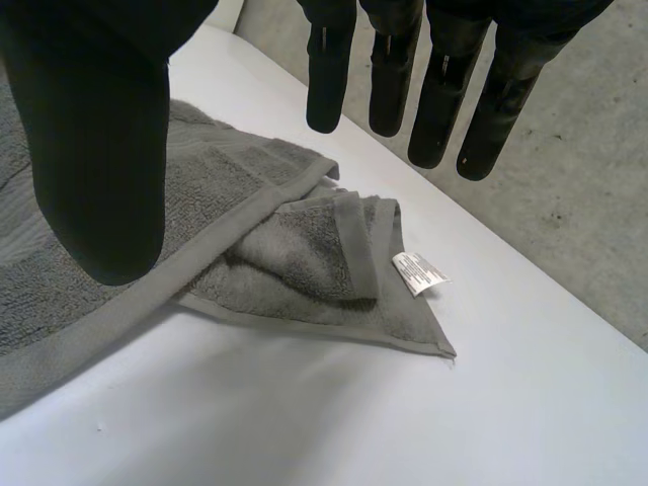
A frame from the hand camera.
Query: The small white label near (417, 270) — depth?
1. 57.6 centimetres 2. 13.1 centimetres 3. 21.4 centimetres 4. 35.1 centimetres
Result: 4.
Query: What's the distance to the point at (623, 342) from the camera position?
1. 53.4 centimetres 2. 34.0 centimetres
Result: 1.
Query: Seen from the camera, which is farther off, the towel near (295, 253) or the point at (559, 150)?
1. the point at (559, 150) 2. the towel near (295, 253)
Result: 1.
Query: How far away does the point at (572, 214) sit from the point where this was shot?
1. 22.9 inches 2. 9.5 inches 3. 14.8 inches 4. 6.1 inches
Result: 1.
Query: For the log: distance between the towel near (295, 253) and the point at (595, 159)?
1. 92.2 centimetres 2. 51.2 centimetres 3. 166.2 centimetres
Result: 2.
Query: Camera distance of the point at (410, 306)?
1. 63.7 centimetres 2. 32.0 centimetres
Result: 2.
